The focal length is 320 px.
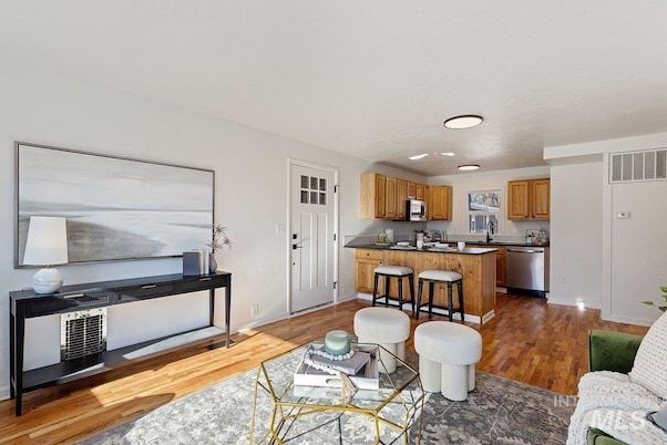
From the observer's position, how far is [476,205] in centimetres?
711

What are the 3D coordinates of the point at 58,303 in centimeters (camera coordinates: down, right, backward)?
(57, -192, -224)

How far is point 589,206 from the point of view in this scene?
4.85 meters

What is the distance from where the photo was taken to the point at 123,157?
284cm

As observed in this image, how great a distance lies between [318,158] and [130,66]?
269 centimetres

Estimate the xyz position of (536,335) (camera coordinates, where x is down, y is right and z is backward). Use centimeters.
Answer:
(129, 231, -360)

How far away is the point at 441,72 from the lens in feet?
7.97

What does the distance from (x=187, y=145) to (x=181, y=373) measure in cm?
216

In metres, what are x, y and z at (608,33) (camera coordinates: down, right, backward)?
(-1.13, 1.65, -1.91)

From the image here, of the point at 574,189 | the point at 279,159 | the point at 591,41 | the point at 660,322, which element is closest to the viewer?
the point at 660,322

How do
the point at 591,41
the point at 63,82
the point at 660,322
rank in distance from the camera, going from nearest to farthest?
1. the point at 660,322
2. the point at 591,41
3. the point at 63,82

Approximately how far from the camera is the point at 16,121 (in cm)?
236

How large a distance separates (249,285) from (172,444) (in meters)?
2.10

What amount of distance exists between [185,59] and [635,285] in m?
5.65

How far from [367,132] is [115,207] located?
280cm

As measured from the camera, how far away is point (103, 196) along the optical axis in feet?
8.90

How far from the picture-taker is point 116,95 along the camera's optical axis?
2.83 m

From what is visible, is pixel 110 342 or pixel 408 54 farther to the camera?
pixel 110 342

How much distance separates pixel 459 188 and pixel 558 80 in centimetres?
491

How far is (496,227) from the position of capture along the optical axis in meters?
6.82

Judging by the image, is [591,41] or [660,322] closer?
[660,322]

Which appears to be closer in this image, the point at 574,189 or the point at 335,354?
the point at 335,354

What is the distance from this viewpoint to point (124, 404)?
221cm
